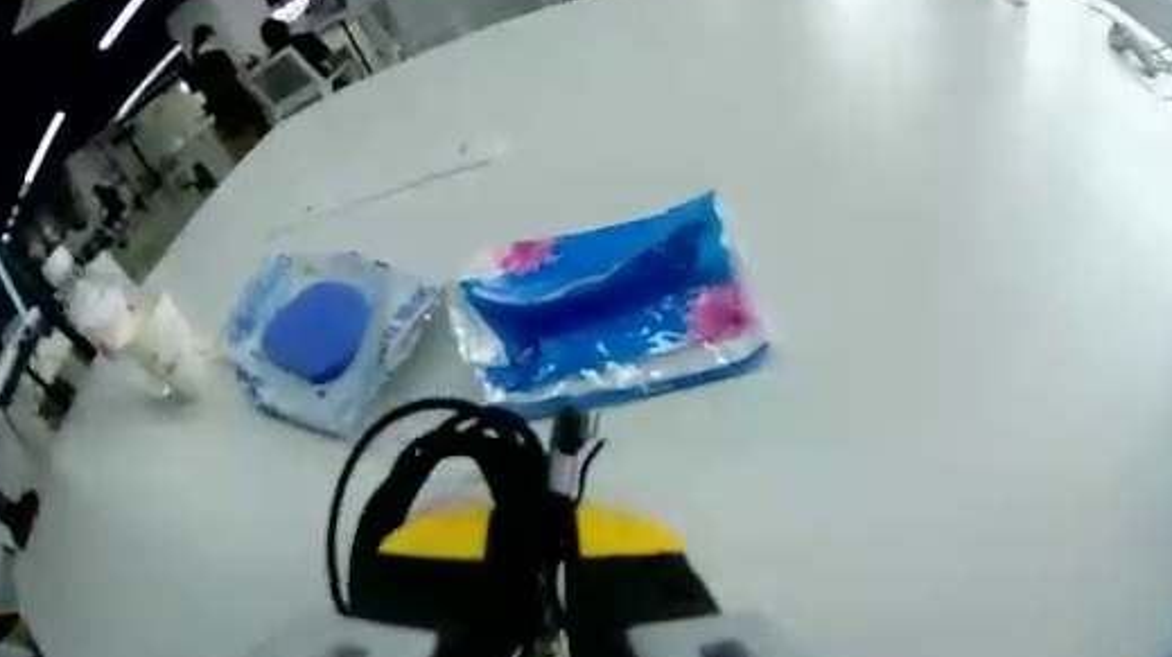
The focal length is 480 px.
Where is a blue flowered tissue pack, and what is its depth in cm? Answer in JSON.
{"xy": [613, 314], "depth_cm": 21.7}
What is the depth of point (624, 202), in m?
0.290
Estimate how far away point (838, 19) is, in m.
0.390
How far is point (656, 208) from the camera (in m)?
0.274
